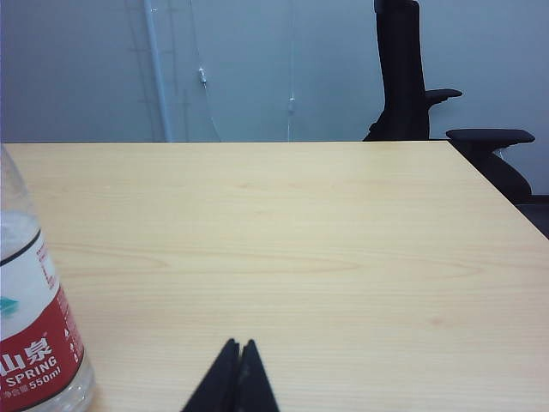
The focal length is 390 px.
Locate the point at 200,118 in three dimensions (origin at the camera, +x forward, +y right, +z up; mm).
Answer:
(1850, -375, 411)

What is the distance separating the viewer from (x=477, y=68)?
1.626 meters

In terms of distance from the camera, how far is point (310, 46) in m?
1.686

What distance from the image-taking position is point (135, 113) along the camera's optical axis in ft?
6.088

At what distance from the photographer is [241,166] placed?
2.018ft

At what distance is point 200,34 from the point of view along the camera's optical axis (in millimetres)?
1697

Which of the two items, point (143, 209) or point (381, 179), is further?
point (381, 179)

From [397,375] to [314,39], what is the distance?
1.627m

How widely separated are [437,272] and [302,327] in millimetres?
148

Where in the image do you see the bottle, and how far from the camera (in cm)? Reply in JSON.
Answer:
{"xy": [35, 343], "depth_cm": 19.9}

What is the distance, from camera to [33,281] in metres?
0.193

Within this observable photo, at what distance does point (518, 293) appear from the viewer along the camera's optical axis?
0.343 metres

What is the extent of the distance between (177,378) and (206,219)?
0.222m

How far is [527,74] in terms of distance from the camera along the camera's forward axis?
1617 mm

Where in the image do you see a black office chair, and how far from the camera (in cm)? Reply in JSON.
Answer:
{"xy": [403, 78], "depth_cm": 114.2}

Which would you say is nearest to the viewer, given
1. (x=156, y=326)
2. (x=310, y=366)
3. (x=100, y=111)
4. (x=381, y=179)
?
(x=310, y=366)

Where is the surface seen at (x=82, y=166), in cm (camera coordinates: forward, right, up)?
(62.6, -31.4, 6.2)

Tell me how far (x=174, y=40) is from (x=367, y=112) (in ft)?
2.981

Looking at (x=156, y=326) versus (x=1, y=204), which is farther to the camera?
(x=156, y=326)
